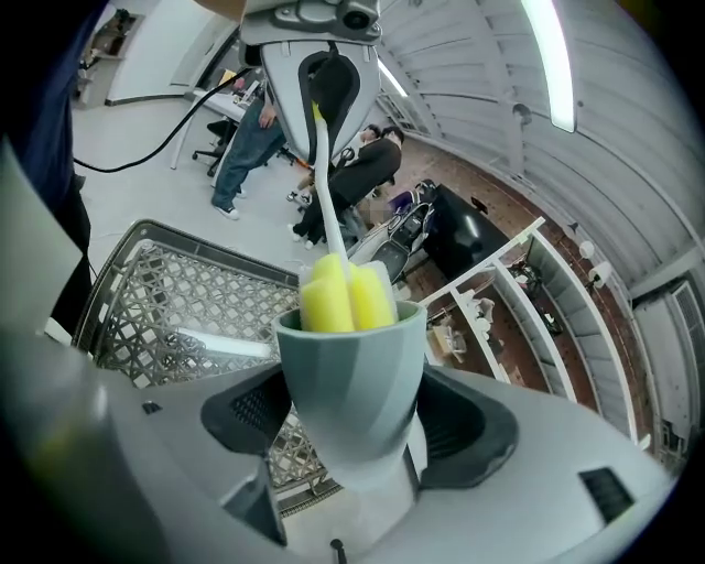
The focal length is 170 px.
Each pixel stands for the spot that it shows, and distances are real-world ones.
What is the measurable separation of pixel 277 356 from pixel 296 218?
204.2 cm

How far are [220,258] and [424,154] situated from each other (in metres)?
3.585

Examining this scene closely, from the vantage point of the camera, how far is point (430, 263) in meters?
2.035

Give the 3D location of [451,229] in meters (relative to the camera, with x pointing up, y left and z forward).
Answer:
(0.519, -0.989, 1.501)

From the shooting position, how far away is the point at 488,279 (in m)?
1.456

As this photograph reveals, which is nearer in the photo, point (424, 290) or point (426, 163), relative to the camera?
point (424, 290)

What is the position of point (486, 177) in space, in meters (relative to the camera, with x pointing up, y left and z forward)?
(1.430, -1.844, 1.715)

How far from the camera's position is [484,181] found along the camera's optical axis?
1.732 m

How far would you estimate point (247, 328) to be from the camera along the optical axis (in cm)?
33.3

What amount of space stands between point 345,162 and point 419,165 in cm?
165.7

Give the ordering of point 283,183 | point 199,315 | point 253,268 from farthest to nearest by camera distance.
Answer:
point 283,183
point 253,268
point 199,315

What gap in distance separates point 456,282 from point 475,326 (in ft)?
1.212

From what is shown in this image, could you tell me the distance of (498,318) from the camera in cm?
132.0

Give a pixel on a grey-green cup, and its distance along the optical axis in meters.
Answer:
[353,387], 0.054 meters

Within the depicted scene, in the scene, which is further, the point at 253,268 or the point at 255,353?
the point at 253,268

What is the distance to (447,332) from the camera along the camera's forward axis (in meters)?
1.263

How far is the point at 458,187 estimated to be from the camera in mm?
1976

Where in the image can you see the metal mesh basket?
(166,321)

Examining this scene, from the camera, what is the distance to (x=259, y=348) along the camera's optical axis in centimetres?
33.0
